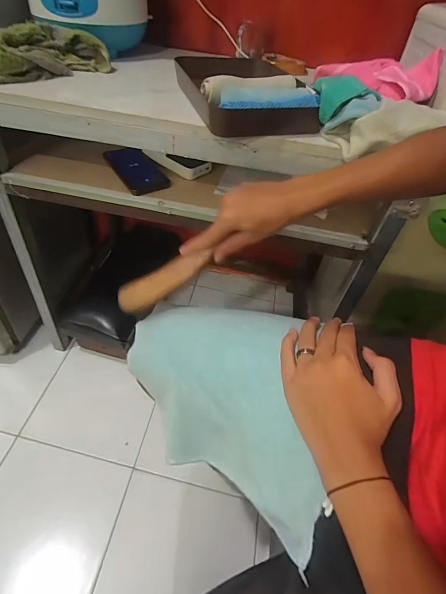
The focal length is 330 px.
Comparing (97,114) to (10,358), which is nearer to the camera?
(97,114)

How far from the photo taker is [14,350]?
3.291ft

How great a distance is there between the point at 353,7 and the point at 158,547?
147.0cm

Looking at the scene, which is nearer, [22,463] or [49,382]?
[22,463]

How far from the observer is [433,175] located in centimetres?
34.6

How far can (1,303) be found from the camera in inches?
33.78

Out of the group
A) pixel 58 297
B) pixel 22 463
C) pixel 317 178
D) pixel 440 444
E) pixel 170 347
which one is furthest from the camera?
pixel 58 297

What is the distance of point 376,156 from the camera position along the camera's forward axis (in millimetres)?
349

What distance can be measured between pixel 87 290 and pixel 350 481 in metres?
1.02

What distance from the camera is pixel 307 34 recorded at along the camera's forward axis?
0.94 metres

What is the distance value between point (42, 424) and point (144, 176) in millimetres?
714

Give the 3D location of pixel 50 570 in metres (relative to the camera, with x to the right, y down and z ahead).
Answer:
(-0.359, 0.543, 0.790)

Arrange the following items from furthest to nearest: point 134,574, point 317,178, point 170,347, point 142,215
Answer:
point 134,574 → point 142,215 → point 170,347 → point 317,178

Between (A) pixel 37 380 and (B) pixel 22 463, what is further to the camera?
(A) pixel 37 380

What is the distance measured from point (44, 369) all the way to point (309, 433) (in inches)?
35.42

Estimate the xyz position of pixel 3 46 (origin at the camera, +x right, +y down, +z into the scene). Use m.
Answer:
(-0.332, -0.380, 0.421)

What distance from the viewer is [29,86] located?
1.502 feet

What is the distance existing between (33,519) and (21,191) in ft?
2.37

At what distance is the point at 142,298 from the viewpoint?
17.32 inches

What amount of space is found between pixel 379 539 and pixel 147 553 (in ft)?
1.88

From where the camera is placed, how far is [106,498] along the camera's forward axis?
35.05 inches

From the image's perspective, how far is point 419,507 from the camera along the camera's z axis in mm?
291

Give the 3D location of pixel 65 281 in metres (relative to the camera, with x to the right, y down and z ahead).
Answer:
(-0.520, -0.070, 1.073)
